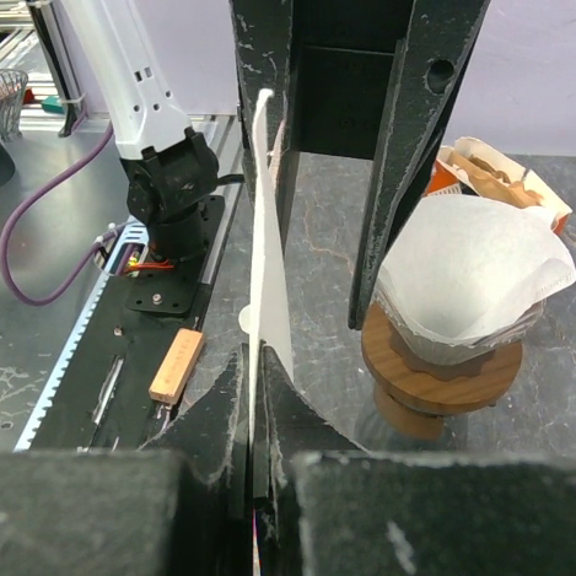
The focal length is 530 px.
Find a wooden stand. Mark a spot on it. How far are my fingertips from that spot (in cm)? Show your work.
Where the fingertips would meet: at (253, 356), depth ~ 15.0 cm
Wooden stand: at (415, 398), depth ~ 31.5 cm
Ahead = object depth - fingertip depth = 31.5 - 15.0 = 16.5 cm
Right of the fingertips ~ 9.5 cm
Down from the fingertips ~ 4.4 cm
Total distance = sqrt(ahead**2 + right**2 + down**2) = sqrt(16.5**2 + 9.5**2 + 4.4**2) = 19.5 cm
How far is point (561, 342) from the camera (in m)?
0.503
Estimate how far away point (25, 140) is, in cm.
81.8
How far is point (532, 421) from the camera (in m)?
0.449
